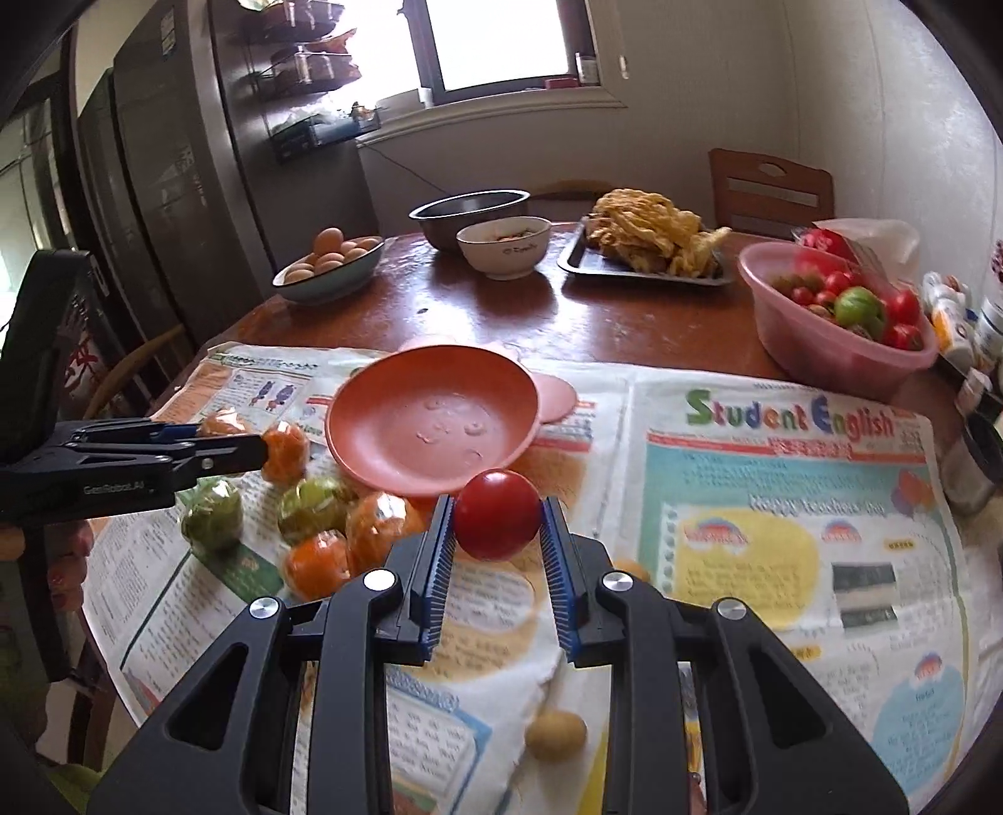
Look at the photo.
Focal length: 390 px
which direction in depth does the red tomato @ (496, 513) travel to get to the shallow orange plastic dish @ (423, 420): farther from the camera or closer to it? Answer: Farther.
Is the red tomato @ (496, 513) too wide for the fingers, given they open to 0.015 meters? Answer yes or no. Answer: Yes.
